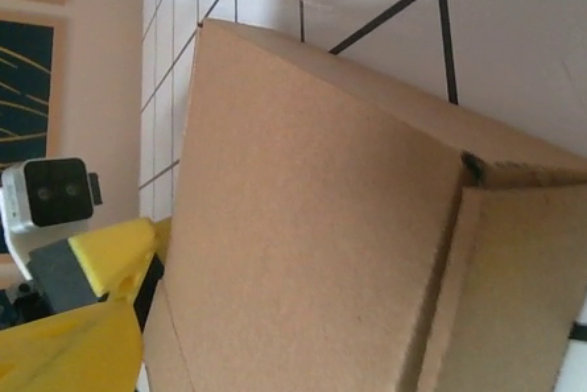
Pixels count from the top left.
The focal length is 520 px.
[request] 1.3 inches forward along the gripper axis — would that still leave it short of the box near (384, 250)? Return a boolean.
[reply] false
